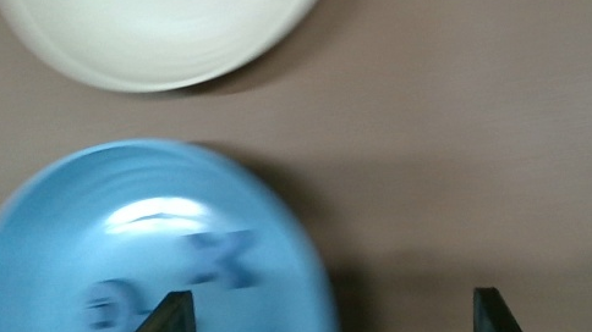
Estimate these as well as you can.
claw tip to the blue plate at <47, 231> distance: 17.8 centimetres
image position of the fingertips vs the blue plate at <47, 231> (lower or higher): lower
